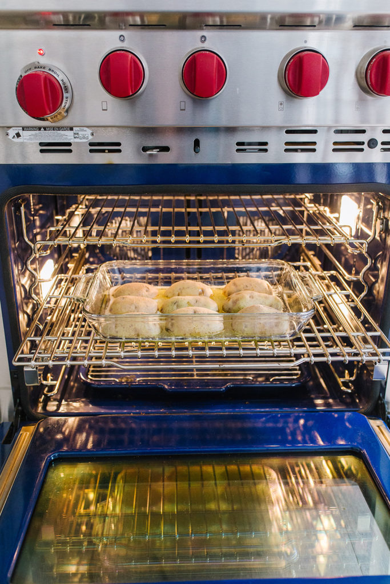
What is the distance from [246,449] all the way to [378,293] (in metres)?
0.44

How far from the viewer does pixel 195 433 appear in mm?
1116

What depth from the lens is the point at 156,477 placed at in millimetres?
1047

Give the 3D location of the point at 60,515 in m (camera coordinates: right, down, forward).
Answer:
(-0.25, 0.42, 0.96)

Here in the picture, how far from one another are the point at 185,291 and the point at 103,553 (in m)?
0.61

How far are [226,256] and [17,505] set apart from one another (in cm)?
98

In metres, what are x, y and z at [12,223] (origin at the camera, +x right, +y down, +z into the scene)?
(-0.37, -0.14, 1.05)

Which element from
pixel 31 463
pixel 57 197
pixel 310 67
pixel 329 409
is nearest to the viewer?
pixel 310 67

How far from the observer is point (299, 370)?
4.63ft

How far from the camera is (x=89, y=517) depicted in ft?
3.17

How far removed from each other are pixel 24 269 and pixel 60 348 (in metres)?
0.22

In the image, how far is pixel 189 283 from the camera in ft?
4.21

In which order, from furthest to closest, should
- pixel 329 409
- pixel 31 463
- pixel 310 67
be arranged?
pixel 329 409 > pixel 31 463 > pixel 310 67

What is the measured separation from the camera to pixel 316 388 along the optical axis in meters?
1.32

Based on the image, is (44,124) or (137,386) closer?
(44,124)

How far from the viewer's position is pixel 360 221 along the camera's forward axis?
125cm

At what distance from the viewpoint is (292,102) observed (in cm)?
90

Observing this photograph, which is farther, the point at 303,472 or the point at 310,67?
the point at 303,472

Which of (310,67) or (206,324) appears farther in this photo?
(206,324)

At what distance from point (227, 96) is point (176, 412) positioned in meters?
0.70

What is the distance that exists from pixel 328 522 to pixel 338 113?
0.76 meters

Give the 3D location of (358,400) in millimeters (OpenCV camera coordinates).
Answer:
(395, 261, 1231)

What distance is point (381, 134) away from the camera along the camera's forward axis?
0.94m
